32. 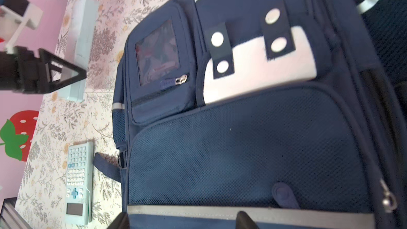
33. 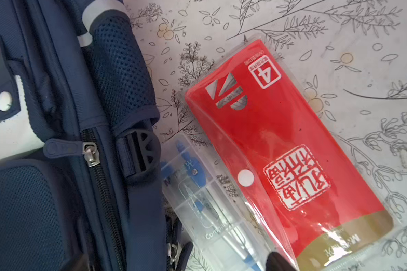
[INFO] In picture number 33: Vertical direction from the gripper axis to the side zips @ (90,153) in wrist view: up
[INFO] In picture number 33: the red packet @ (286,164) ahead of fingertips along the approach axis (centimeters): 8.5
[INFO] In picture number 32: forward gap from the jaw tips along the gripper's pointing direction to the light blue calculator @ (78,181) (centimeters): 23.1
